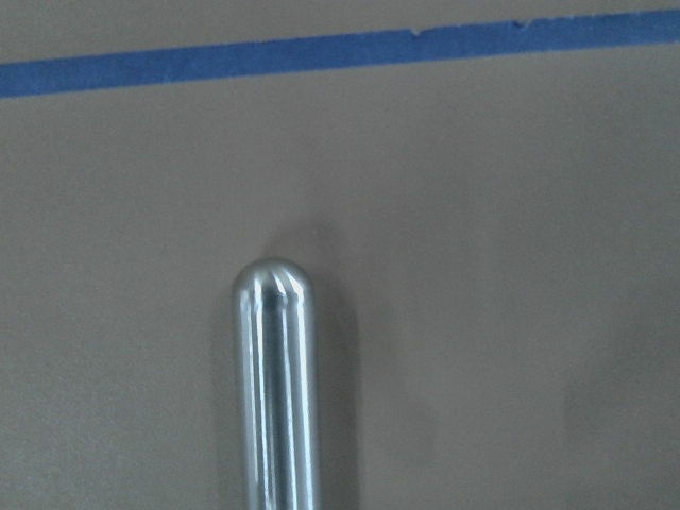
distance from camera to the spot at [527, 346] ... 16.4 centimeters
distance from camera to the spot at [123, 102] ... 14.7 centimeters
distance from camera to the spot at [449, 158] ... 15.4 centimeters
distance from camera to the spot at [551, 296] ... 16.2 centimeters
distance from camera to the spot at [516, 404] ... 16.7 centimeters
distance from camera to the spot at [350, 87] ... 15.0 centimeters
